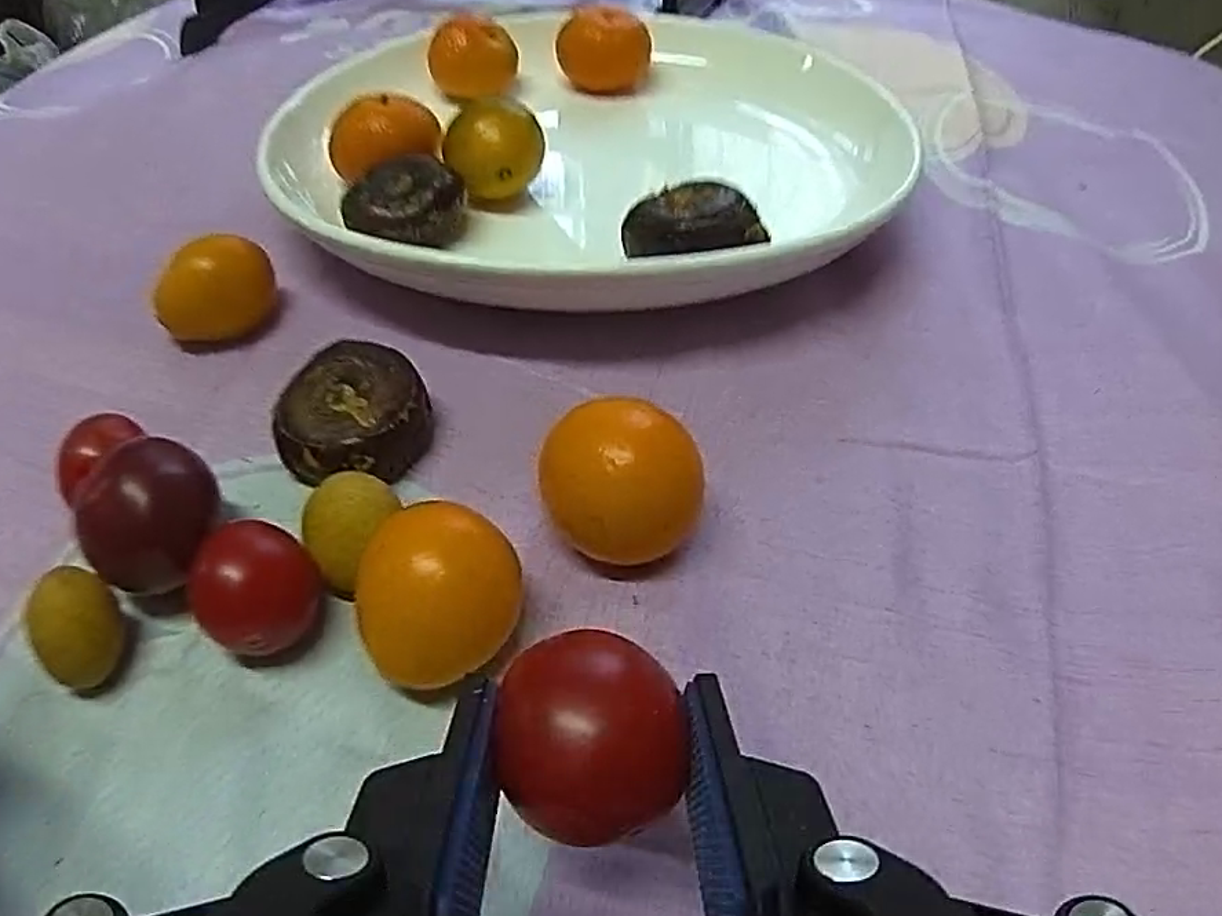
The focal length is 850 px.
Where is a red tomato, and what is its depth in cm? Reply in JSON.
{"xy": [590, 737], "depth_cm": 10.6}
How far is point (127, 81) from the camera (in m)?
0.456
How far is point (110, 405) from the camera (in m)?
0.244
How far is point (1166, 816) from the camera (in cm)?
14.6
